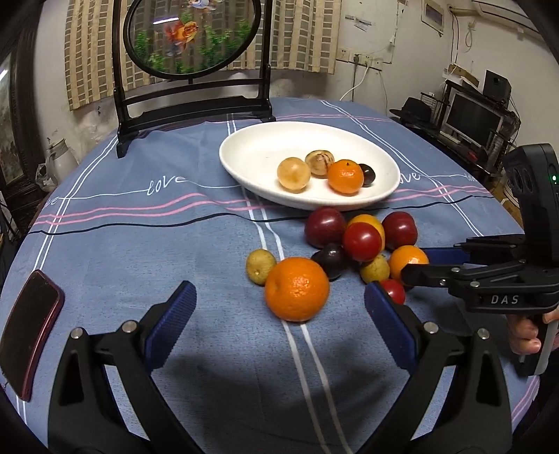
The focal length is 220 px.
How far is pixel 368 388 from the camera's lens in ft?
0.342

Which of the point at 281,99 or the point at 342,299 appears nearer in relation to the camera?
the point at 342,299

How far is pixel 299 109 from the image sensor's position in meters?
0.527

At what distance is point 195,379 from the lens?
0.106 metres

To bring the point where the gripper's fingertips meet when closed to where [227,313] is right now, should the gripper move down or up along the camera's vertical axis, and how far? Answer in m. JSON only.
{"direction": "down", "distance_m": 0.033}

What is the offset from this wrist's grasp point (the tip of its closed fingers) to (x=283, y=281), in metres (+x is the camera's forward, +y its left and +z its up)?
(0.002, -0.003, -0.003)

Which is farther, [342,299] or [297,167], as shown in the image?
[297,167]

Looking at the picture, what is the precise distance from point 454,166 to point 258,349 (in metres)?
0.553

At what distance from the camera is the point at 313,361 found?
122mm

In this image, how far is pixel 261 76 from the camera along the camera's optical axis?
16.44 inches

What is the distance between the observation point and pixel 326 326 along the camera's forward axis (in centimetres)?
14.4

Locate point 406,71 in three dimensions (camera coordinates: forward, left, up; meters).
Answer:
(0.994, -0.861, 1.022)

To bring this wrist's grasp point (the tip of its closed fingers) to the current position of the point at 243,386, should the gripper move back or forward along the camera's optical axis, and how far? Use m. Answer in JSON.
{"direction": "back", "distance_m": 0.024}

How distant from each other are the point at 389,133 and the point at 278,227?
1.379 feet

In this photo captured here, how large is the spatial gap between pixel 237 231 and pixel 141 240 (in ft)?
0.341

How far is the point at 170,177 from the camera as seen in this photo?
25.5cm

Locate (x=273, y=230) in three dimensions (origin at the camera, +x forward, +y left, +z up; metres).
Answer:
(0.213, 0.006, -0.009)

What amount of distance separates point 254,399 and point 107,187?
33.9 cm

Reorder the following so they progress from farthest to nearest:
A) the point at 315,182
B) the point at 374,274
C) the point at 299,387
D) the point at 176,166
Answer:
the point at 176,166, the point at 315,182, the point at 374,274, the point at 299,387

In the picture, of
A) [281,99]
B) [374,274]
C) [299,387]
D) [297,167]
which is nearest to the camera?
[299,387]

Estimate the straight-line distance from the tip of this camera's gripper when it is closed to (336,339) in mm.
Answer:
66

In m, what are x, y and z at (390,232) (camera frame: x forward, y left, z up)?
(0.189, -0.108, -0.010)

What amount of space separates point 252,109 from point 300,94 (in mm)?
758

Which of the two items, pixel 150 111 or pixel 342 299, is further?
pixel 150 111

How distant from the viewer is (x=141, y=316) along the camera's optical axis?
5.26 inches

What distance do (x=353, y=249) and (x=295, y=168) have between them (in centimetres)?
11.7

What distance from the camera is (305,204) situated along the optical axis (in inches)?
7.95
